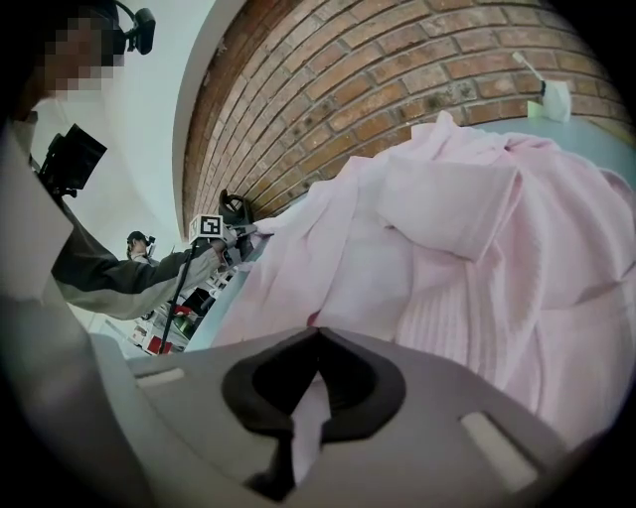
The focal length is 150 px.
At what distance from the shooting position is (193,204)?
1.21 m

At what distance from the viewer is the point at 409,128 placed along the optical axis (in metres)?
0.29

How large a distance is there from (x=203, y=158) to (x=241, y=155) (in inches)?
14.54

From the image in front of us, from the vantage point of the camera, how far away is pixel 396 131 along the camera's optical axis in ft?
1.04

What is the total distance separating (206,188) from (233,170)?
17.34 inches

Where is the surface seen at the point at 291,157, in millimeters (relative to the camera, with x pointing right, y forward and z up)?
(-108, 510, 368)

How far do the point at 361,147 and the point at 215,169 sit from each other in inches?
32.54

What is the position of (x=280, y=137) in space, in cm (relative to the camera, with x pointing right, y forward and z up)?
(-14.3, 45.9, 42.6)

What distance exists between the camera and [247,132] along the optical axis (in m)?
0.48

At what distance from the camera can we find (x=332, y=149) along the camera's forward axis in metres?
0.43

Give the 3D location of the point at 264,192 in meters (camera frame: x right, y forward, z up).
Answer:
(-0.283, 0.715, 0.312)

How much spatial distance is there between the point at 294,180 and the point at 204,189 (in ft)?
2.78

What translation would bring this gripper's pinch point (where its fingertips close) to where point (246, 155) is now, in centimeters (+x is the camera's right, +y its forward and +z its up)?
(-32.3, 46.2, 49.9)

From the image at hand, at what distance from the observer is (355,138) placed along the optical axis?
14.96 inches

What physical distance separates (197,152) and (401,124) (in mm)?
1052

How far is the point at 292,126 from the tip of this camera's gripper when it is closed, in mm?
580

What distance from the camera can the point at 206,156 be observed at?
2.134 feet

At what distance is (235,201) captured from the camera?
2.576ft

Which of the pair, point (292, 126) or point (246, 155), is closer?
point (292, 126)

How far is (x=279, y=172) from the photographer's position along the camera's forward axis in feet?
1.91

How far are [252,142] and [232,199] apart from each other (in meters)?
0.34

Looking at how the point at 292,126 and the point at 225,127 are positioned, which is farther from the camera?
the point at 225,127
